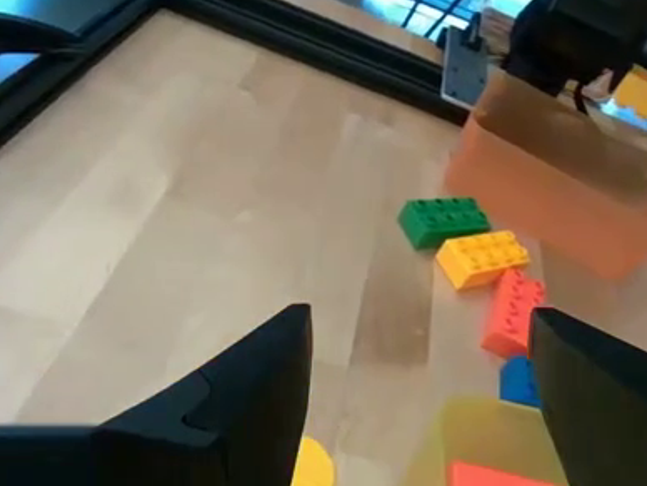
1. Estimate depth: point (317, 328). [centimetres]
Approximately 32.1 cm.
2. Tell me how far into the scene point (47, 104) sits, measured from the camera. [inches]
Approximately 14.9 in.
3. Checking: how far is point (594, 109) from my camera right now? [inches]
Approximately 26.1 in.
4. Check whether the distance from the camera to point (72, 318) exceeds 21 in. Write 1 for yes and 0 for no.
0
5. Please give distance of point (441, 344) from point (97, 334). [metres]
Approximately 0.198 m.
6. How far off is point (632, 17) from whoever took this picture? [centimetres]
Approximately 41.7 cm.
